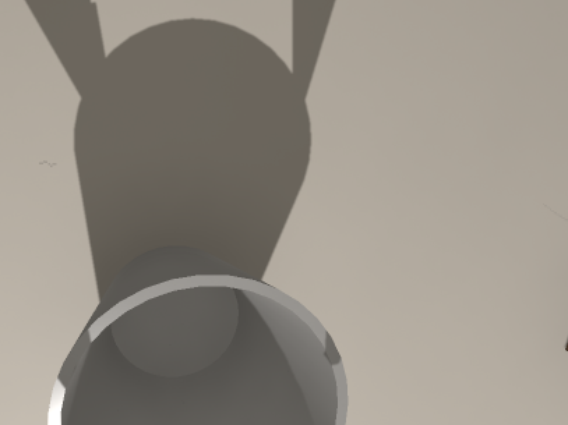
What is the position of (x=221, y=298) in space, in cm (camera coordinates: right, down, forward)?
(-2.5, 3.4, 21.6)

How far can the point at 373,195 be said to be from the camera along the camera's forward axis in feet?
0.758

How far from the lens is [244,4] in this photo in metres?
0.202

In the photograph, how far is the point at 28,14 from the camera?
18.1 centimetres

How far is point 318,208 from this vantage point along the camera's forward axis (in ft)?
0.739

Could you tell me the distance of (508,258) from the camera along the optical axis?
0.255 meters

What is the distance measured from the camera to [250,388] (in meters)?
0.197

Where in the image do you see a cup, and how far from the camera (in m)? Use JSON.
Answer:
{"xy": [200, 402], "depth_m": 0.203}

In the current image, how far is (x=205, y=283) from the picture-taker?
137mm

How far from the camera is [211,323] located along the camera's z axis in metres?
0.217

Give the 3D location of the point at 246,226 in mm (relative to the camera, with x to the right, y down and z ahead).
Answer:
(-15, 6, 218)
